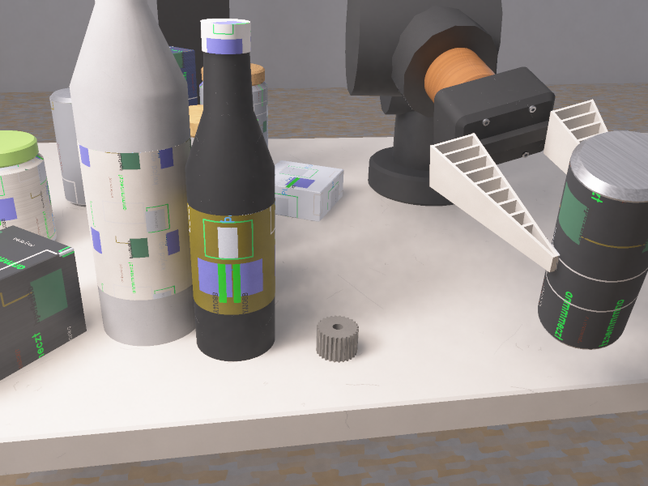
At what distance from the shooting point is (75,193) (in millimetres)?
691

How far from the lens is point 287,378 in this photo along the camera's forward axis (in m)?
0.437

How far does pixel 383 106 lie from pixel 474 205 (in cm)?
38.0

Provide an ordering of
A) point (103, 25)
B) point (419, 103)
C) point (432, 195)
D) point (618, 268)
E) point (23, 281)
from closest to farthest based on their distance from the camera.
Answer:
point (618, 268) → point (103, 25) → point (23, 281) → point (419, 103) → point (432, 195)

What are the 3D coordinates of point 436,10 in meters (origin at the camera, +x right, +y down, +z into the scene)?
(0.087, -0.181, 0.486)

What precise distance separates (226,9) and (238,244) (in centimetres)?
177.5

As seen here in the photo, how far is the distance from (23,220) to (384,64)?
0.350 meters

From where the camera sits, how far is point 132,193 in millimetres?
413

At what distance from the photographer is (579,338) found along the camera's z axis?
0.378 metres

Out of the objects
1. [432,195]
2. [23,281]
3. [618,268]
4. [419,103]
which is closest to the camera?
[618,268]

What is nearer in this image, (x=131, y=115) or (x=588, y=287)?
(x=588, y=287)

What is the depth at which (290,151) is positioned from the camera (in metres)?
0.910

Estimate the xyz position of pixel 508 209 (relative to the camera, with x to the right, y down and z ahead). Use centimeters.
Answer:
(11.2, -2.0, 38.0)

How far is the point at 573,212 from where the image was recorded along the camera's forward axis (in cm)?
32.2

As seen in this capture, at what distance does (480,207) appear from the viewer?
391 mm

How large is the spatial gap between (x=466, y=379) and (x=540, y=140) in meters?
0.178

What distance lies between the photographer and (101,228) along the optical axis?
0.429 m

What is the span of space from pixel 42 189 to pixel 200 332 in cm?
24.0

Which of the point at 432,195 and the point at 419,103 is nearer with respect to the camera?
the point at 419,103

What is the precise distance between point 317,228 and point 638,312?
317 mm

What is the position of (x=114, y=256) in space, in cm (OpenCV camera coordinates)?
(-14.6, 0.9, 43.5)

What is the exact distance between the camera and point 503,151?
0.442 meters

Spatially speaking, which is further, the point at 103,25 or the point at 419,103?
the point at 419,103
